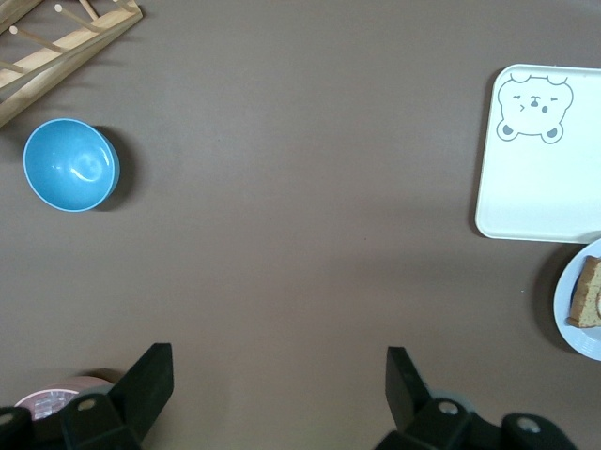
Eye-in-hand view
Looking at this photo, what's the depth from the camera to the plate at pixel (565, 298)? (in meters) 0.574 m
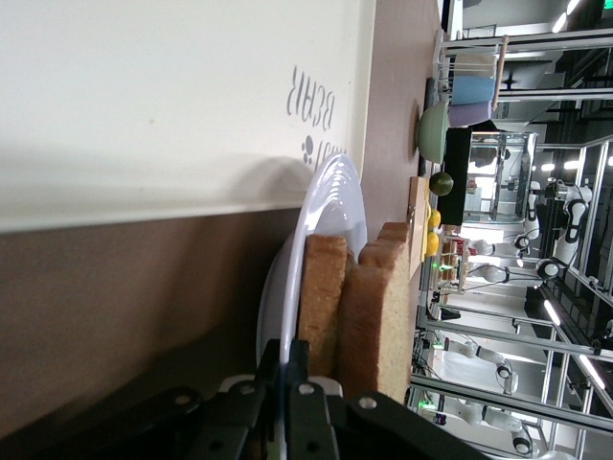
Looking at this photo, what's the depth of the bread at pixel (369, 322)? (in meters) 0.155 m
